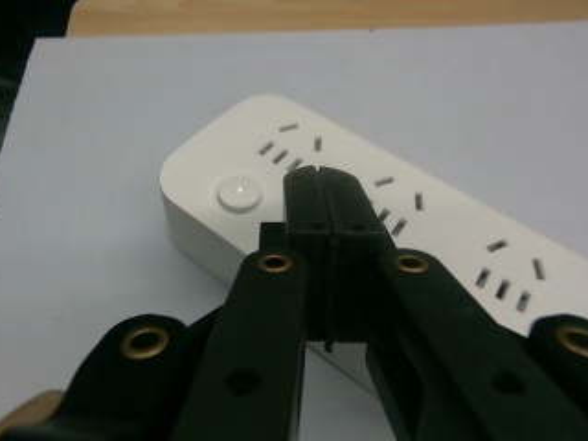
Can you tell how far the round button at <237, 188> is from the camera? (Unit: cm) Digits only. 13.0
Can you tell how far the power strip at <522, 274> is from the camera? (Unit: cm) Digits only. 12.0
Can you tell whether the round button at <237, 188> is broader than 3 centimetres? No
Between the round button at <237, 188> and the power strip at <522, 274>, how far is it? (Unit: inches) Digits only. 3.6
